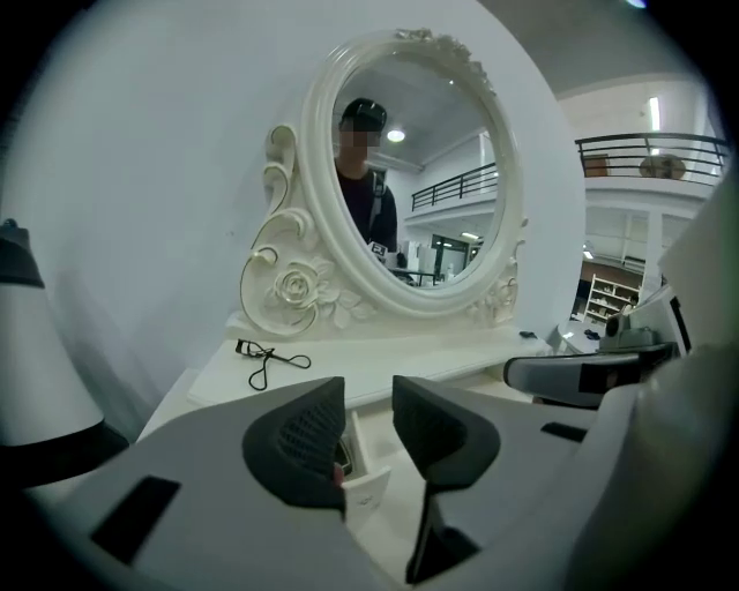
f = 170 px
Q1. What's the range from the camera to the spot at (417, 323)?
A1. 34.7 cm.

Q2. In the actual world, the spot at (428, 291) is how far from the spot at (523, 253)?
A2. 37.9 cm.

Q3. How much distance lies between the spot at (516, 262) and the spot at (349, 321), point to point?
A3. 48.4 cm.

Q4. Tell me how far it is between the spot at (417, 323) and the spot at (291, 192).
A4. 32.1 cm.

